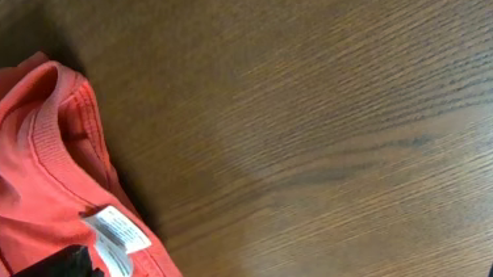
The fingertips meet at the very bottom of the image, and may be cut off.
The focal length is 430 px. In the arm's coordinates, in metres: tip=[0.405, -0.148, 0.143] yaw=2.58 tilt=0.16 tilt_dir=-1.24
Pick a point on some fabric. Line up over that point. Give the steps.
Fabric: at (1, 181)
Where the gripper would land: (327, 89)
Offset right in the picture: about -0.159 m
Offset up in the picture: about -0.040 m
Picture right, in the arm's axes = (cos(yaw), sin(yaw)) = (cos(2.58), sin(2.58)) = (-0.846, 0.533)
Picture up, in the arm's axes = (-sin(yaw), cos(yaw)) = (-0.533, -0.846)
Move = offset right * picture right + offset up * picture up = -0.159 * (-0.846, 0.533) + (-0.040) * (-0.533, -0.846) = (0.156, -0.051) m
Target = tip + move = (0.405, -0.148) + (0.156, -0.051) = (0.561, -0.199) m
Distance to move = sqrt(0.156^2 + (-0.051)^2) = 0.164 m
Already lined up (within 0.02 m)? 0.164 >= 0.02, so no
